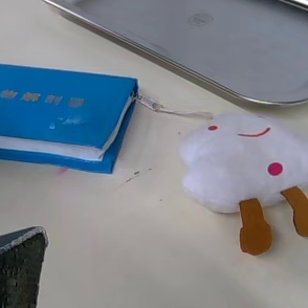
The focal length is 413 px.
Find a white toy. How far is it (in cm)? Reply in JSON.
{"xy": [251, 166], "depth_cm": 24.0}
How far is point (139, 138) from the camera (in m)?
0.29
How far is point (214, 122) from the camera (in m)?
0.27
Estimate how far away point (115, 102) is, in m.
0.28
